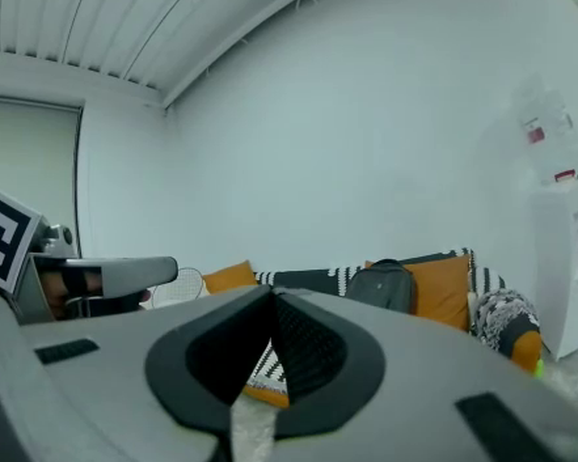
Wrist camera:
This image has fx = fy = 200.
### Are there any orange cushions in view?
Yes, there are orange cushions by the far wall.

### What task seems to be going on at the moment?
No clear task is visible; the gripper isn't plainly holding anything and simply faces a seating area.

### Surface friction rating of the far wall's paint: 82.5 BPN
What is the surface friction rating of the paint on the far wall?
The paint on the far wall has a surface friction rating of 82.5 BPN.

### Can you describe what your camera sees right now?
I see a room with plain white walls and a white ridged ceiling, viewed from low down past a blurry grey and black gripper. Along the far wall there is a seating area with orange cushions, black-and-white patterned textiles and a dark backpack. At the left edge there is a grey device with a black-and-white marker panel.

### Let me know the depth of the backpack at (382, 284). In m, please.
0.86 m

